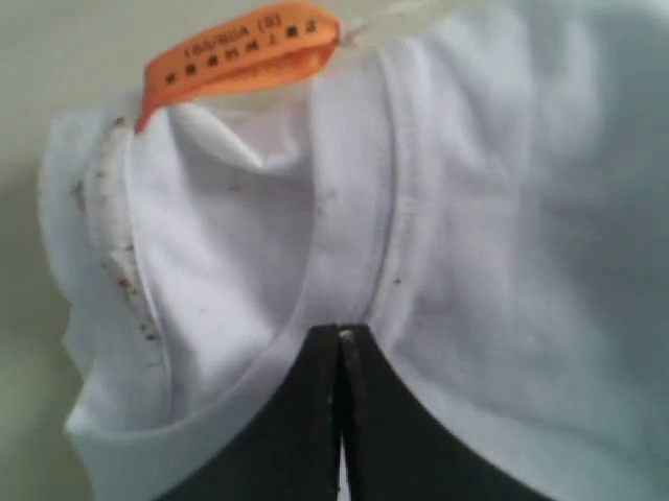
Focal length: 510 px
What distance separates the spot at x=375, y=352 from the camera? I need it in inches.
3.9 inches
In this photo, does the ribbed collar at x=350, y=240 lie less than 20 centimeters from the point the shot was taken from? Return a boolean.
True
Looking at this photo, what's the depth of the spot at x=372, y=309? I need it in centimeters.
14.1 centimeters
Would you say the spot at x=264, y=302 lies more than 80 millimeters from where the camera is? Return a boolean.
True
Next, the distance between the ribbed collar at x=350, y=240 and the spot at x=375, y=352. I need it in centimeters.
4.7 centimeters
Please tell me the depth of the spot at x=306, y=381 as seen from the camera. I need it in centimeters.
9.0 centimeters
